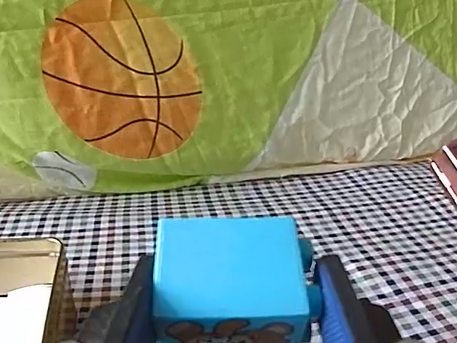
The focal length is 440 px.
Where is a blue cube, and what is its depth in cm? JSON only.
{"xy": [228, 283], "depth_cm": 10.5}
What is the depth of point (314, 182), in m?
0.50
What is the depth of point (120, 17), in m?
0.39
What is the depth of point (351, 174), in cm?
50.9
